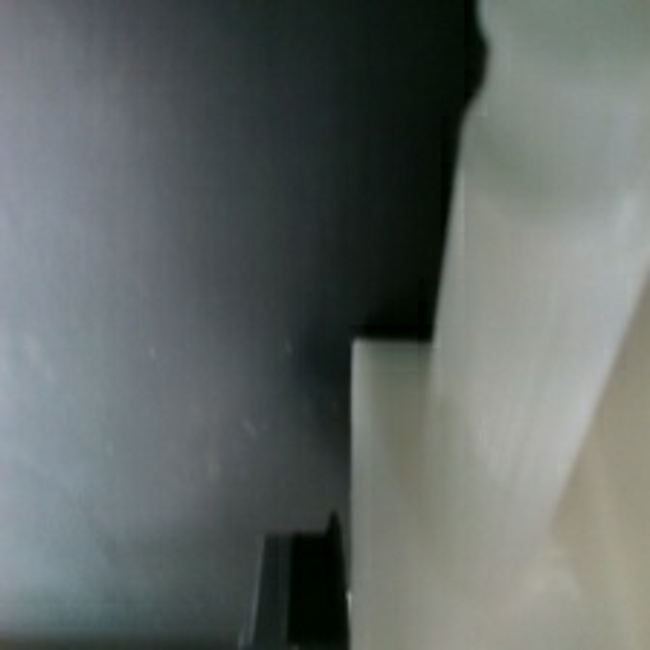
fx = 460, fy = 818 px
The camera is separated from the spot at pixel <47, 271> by 7 centimetres.
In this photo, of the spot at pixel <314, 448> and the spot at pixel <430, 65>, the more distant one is the spot at pixel <314, 448>.
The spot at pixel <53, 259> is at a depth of 7 centimetres.
